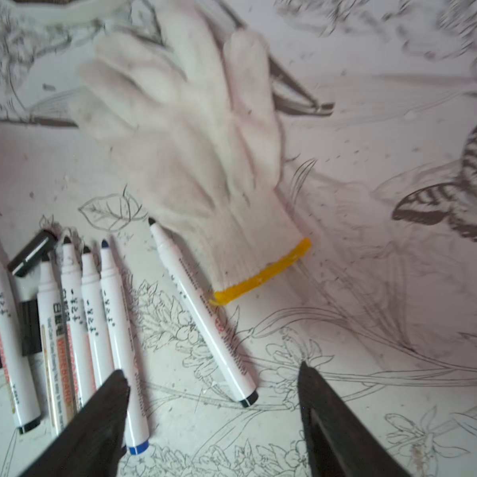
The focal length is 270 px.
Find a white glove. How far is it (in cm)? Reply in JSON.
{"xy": [178, 111], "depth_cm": 19.3}
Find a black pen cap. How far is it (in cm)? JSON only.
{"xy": [43, 242], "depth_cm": 18.9}
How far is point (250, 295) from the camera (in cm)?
17.9
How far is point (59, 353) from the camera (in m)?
0.178
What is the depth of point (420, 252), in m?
0.170
